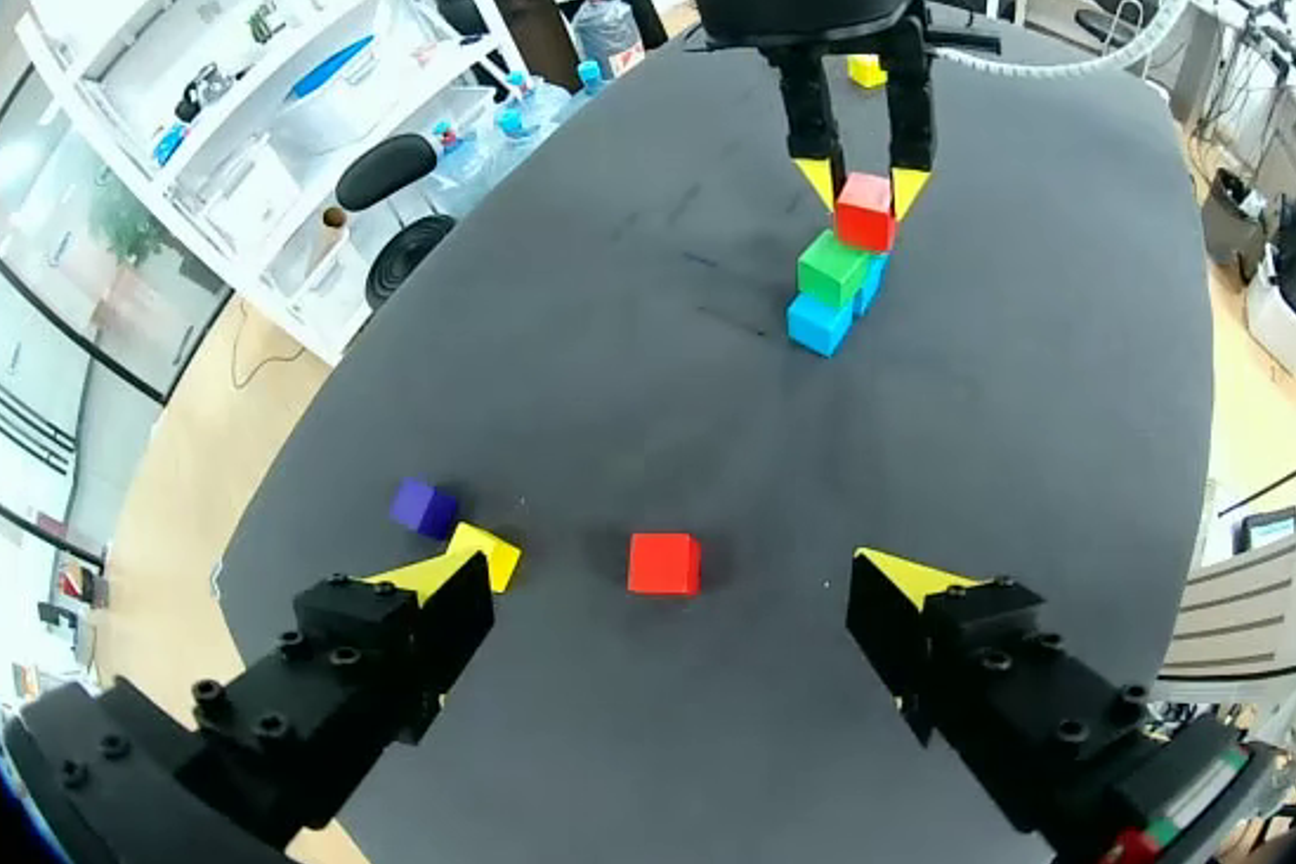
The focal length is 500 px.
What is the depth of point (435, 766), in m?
0.218
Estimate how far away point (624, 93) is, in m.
0.512
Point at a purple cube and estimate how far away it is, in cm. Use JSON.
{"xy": [421, 506], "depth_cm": 27.8}
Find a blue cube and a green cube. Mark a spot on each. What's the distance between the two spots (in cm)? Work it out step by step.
Blue cube: pixel (820, 326), depth ≈ 27.7 cm
Green cube: pixel (829, 267), depth ≈ 25.6 cm
Difference in the image plane ≈ 3.1 cm
Depth difference = 27.7 - 25.6 = 2.1 cm
Total distance = sqrt(difference in the image plane^2 + depth difference^2) = sqrt(3.1^2 + 2.1^2) = 3.7 cm
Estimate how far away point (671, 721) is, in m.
0.215
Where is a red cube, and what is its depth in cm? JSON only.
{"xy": [662, 558], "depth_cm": 23.3}
